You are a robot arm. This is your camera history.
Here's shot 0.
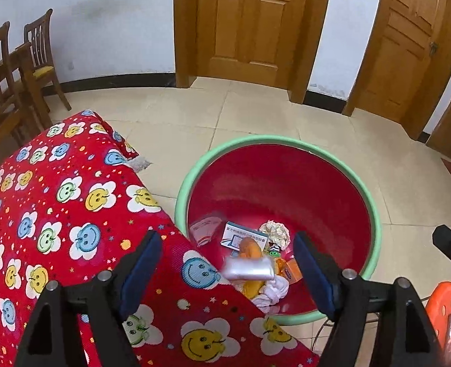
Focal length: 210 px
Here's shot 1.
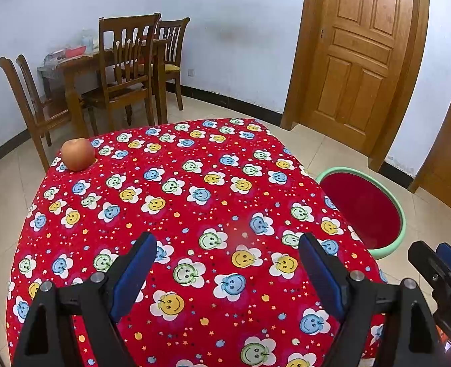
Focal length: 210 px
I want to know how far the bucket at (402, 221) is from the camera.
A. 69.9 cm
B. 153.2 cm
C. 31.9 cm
C.
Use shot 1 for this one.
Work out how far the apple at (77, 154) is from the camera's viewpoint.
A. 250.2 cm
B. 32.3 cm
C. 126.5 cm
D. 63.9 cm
B.
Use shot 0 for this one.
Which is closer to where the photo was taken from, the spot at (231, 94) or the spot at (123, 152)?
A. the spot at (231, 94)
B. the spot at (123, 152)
B.
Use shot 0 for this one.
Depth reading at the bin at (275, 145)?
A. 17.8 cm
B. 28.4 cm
B.
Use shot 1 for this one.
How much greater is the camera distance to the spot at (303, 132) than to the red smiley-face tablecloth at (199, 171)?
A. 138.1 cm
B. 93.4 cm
A.
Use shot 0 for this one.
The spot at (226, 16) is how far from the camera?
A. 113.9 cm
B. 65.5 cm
A.
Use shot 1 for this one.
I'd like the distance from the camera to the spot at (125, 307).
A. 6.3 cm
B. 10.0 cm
A.
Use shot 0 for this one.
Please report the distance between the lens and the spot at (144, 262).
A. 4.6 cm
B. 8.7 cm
B.
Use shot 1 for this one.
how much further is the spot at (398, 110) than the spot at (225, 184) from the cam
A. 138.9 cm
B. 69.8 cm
B.
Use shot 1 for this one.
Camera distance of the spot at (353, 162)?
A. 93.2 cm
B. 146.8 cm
B.
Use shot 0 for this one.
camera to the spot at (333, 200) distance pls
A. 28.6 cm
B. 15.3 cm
A.
